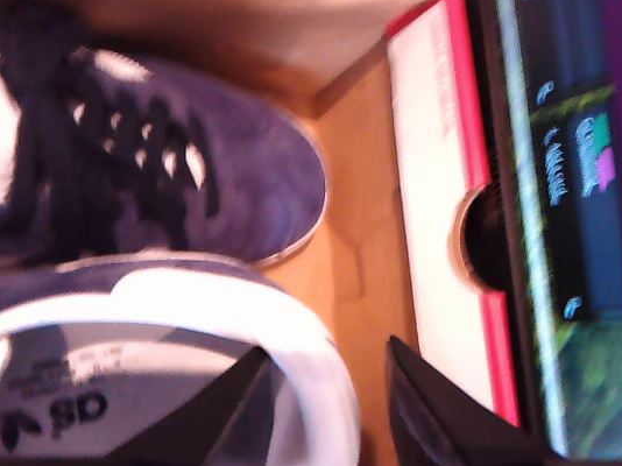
**Question:** What is the depth value of the point at <37, 216>?
A. 15cm
B. 10cm
**Answer:** A

**Question:** What is the depth value of the point at <382, 161>?
A. 25cm
B. 13cm
C. 7cm
D. 3cm
**Answer:** A

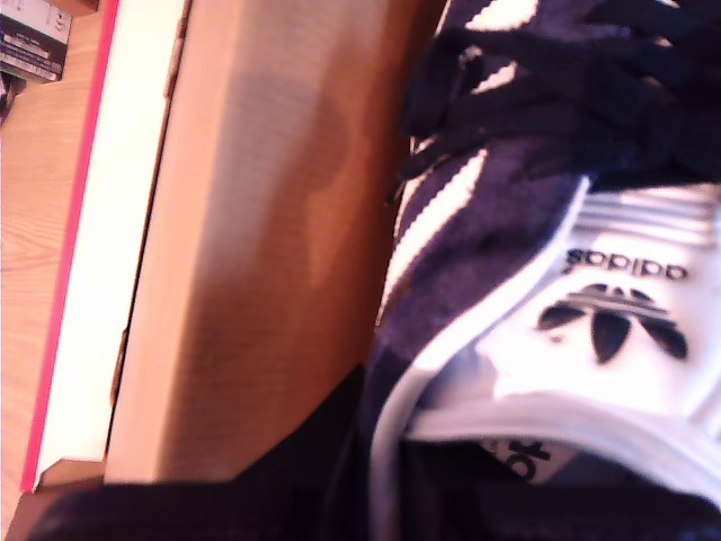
**Question:** What is the depth value of the point at <144, 121>?
A. 91cm
B. 30cm
C. 53cm
**Answer:** B

**Question:** What is the depth value of the point at <624, 382>?
A. 4cm
B. 6cm
**Answer:** B

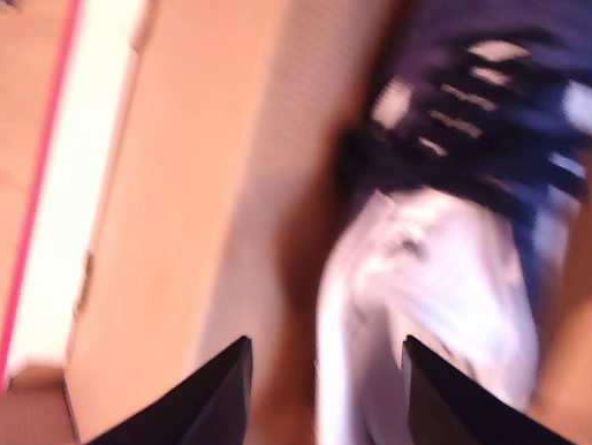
**Question:** What is the depth value of the point at <19, 181>?
A. 20cm
B. 5cm
C. 41cm
D. 9cm
**Answer:** C

**Question:** What is the depth value of the point at <16, 376>?
A. 36cm
B. 10cm
C. 19cm
D. 5cm
**Answer:** A

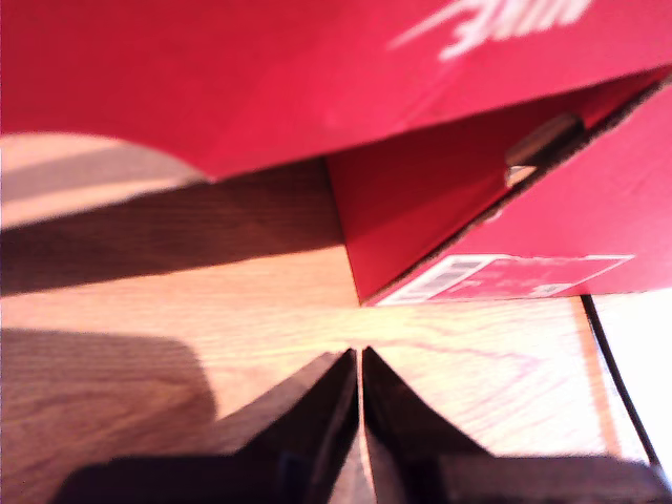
**Question:** What is the depth value of the point at <534, 109>?
A. 18cm
B. 9cm
**Answer:** B

**Question:** What is the depth value of the point at <299, 339>?
A. 23cm
B. 35cm
C. 54cm
D. 15cm
**Answer:** D

